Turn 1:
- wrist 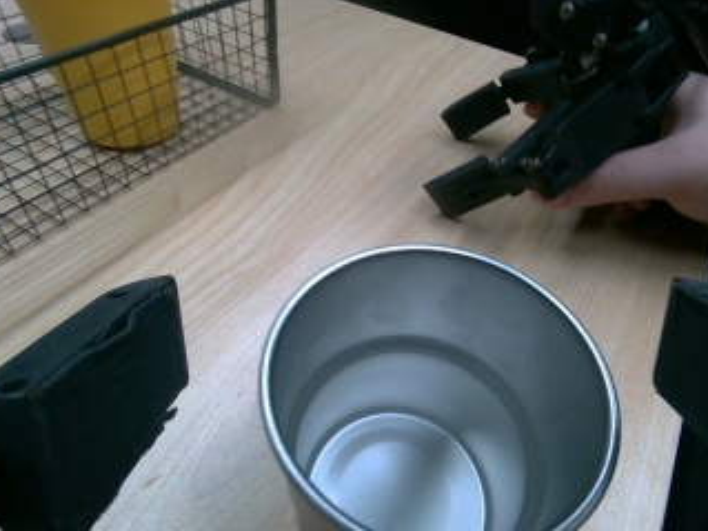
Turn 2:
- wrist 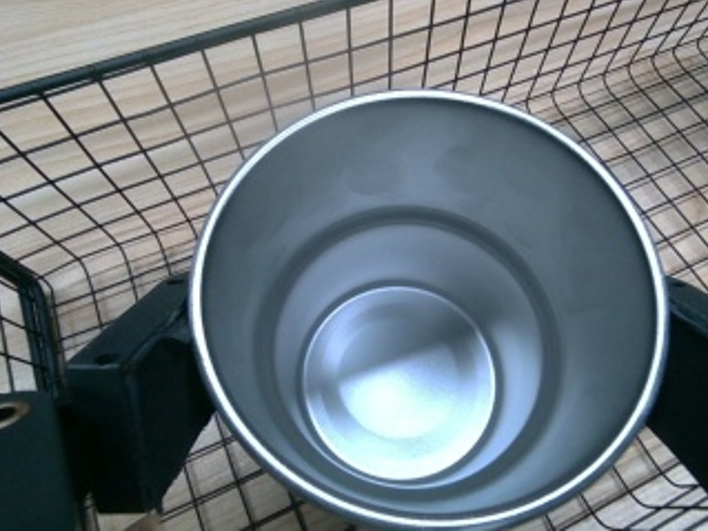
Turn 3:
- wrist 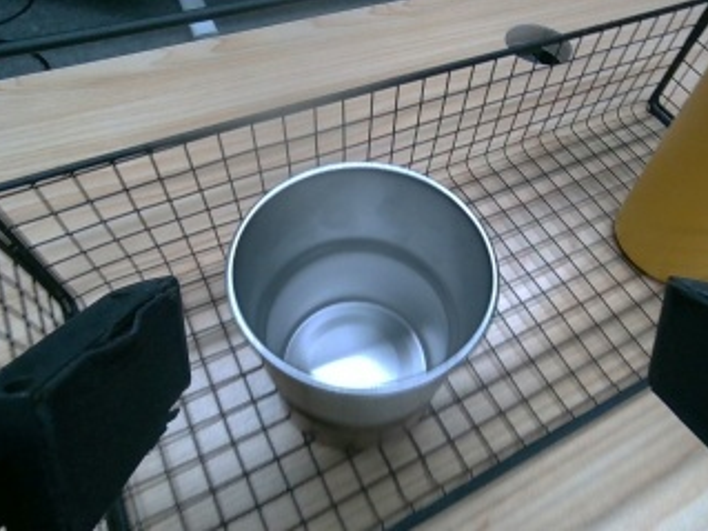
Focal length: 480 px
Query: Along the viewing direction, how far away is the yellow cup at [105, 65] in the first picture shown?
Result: Roughly 25.2 cm.
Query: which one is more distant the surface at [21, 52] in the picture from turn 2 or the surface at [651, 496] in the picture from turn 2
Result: The surface at [21, 52] in the picture from turn 2.
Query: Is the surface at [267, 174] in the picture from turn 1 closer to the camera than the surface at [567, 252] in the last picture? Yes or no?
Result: No.
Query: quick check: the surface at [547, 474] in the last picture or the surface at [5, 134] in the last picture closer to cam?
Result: The surface at [547, 474] in the last picture.
